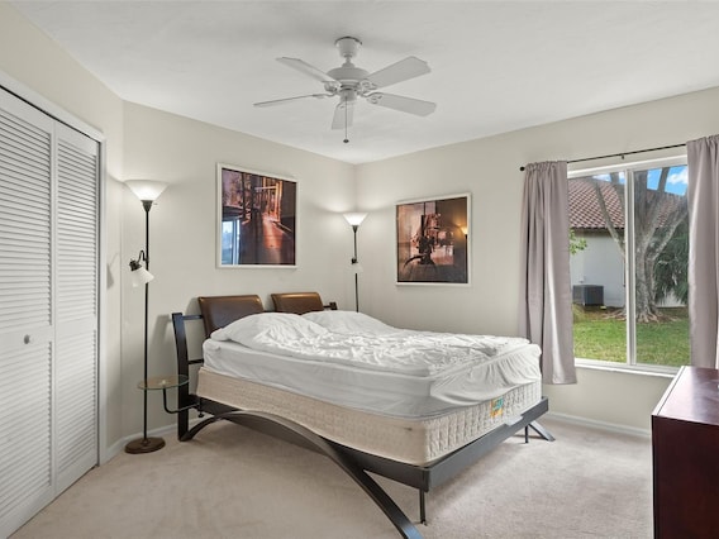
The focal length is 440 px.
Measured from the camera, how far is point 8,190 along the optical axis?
234 cm

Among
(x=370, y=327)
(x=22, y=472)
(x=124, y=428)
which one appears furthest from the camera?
(x=370, y=327)

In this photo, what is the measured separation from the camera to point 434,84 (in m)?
3.26

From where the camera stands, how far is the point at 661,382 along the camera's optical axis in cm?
352

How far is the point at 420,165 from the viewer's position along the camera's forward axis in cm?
503

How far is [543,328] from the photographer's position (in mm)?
3941

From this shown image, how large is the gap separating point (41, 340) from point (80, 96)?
1628 millimetres

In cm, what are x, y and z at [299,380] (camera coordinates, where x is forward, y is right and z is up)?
(288, -39, -72)

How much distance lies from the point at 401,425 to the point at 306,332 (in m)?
1.69

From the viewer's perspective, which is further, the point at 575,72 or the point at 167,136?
the point at 167,136

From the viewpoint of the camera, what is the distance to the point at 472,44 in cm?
270

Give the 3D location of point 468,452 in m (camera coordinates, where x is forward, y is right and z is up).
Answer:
(2.50, 0.62, -1.04)

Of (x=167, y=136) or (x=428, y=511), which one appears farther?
(x=167, y=136)

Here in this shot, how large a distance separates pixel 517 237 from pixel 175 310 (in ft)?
10.6

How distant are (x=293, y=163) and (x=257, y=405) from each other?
9.10 feet

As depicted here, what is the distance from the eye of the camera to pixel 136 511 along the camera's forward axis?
8.27ft

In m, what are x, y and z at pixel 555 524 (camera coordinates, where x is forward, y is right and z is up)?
(2.35, 1.05, -1.37)

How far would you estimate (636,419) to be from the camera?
11.9 feet

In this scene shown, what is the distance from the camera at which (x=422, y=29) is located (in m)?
2.53

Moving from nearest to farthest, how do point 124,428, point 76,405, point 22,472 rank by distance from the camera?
point 22,472 < point 76,405 < point 124,428

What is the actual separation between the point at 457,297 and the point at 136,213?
10.4 feet

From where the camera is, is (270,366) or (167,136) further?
(167,136)

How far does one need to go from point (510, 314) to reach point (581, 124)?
1848mm
